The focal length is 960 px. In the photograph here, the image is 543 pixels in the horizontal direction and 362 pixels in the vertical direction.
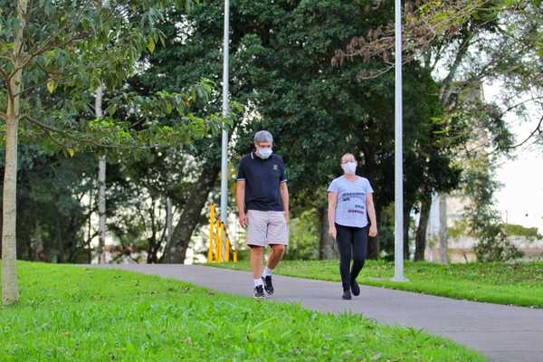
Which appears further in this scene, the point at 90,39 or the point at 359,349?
the point at 90,39

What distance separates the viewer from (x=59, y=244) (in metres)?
44.6

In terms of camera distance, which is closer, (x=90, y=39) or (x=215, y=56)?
(x=90, y=39)

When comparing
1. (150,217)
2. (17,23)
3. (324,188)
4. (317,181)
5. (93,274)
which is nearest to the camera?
(17,23)

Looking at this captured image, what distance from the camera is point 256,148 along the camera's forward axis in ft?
38.3

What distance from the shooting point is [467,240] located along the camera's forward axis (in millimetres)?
56406

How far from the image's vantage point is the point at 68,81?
39.2ft

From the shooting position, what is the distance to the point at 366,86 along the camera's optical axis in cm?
2947

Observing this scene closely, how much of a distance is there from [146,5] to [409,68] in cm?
2054

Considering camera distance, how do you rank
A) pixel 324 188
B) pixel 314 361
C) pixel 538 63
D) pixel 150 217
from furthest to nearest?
1. pixel 150 217
2. pixel 324 188
3. pixel 538 63
4. pixel 314 361

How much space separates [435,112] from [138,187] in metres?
16.6

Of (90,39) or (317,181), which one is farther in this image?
(317,181)

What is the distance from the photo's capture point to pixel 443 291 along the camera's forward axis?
13891 mm

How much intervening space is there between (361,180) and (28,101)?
4691 millimetres

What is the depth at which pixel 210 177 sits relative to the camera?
33844mm

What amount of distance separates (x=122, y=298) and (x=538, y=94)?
44.3 feet

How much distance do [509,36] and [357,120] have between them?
7616 millimetres

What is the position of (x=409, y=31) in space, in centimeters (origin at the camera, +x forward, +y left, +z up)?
(2084, -299, 325)

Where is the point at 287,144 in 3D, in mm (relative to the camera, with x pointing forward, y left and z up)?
(30359, -500, 1157)

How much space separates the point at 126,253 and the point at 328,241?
1390 centimetres

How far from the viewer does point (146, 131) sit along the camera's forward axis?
42.8 feet

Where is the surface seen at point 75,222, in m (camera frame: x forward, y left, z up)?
(44.75, 9.12, -1.92)

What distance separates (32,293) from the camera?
46.5 ft
